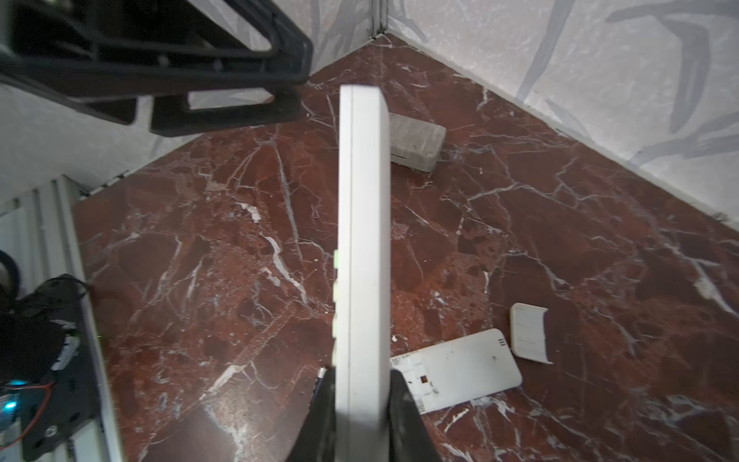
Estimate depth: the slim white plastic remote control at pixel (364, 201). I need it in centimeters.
I'd say 7.6 centimeters.

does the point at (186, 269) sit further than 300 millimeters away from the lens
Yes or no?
yes

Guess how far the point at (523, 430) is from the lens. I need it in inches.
Approximately 10.0 inches.

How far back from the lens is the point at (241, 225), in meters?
It's roughly 0.390 meters from the lens.

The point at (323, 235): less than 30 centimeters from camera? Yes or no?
no

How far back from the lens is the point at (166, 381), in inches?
It's 11.8 inches away.

